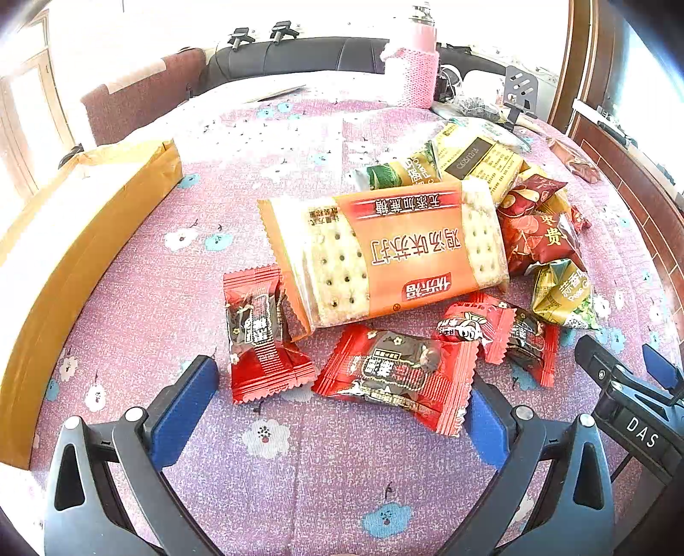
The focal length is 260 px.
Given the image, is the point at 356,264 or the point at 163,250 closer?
the point at 356,264

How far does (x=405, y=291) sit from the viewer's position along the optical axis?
110 millimetres

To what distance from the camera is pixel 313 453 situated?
0.290 ft

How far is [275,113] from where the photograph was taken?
0.907 ft

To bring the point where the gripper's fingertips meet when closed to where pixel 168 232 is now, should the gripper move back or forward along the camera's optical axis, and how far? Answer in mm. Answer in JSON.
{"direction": "forward", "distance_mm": 34}

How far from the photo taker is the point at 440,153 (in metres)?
0.163

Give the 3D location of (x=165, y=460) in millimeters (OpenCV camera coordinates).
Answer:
(-50, 55, 54)

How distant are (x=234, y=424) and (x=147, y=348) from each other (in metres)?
0.064

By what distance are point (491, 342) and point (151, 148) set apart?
0.293 metres

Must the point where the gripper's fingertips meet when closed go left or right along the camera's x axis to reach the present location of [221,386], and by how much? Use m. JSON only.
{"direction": "left", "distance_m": 0.048}

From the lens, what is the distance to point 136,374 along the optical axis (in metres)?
0.104

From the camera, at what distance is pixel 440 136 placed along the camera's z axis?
0.170 meters

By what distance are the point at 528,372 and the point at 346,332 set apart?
10.0cm

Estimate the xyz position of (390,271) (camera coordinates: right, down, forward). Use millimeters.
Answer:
(26, -4, 110)

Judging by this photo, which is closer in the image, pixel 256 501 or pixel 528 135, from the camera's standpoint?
pixel 256 501

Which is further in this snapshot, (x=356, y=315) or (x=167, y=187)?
(x=167, y=187)

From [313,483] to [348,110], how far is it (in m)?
0.357

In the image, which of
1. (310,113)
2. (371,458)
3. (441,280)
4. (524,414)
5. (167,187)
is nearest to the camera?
(524,414)

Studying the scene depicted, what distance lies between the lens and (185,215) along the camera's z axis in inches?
6.89

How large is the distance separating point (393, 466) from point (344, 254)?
0.090 metres

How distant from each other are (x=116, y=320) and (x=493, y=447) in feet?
0.636

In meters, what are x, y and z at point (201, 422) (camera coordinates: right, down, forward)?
(-0.056, 0.062, 0.093)

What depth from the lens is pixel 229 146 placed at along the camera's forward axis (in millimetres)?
243

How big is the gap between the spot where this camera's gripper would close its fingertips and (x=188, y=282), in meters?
0.088

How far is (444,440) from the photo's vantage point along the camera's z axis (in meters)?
0.088

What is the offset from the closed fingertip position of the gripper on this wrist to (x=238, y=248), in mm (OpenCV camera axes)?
(-55, -54, 23)

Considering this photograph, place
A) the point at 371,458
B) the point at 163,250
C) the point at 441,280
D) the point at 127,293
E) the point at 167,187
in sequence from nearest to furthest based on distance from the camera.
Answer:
1. the point at 371,458
2. the point at 441,280
3. the point at 127,293
4. the point at 163,250
5. the point at 167,187
